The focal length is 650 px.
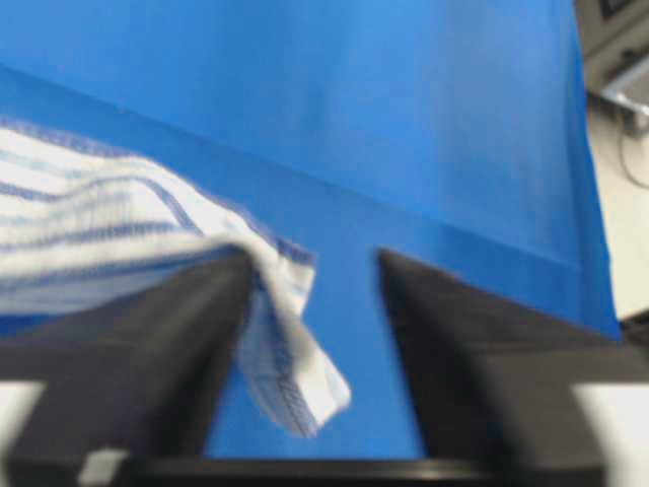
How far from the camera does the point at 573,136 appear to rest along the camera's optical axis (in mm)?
407

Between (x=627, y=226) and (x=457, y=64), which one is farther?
(x=627, y=226)

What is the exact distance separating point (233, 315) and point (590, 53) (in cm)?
142.8

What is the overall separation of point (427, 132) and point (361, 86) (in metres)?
0.045

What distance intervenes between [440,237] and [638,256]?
1.315m

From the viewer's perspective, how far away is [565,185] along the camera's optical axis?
39.1cm

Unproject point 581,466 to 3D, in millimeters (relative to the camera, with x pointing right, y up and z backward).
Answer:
(30, -25, -72)

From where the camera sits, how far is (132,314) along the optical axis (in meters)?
0.109

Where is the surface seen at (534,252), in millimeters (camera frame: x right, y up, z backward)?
(123, -7, -356)

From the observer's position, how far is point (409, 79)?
0.365 metres

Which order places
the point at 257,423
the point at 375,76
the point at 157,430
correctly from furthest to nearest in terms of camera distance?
1. the point at 375,76
2. the point at 257,423
3. the point at 157,430

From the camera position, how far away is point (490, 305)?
0.114 m

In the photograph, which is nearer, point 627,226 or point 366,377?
point 366,377

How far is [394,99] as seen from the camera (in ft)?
1.159

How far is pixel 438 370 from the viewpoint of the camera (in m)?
0.094

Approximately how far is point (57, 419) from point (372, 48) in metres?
0.317

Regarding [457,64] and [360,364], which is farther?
[457,64]

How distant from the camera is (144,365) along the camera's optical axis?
3.62 inches

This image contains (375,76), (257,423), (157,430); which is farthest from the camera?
(375,76)

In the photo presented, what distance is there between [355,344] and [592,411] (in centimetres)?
20.5

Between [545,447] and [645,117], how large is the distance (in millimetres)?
1720

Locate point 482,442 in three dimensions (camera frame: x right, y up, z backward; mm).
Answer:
(23, -28, -88)

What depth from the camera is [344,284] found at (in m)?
0.288
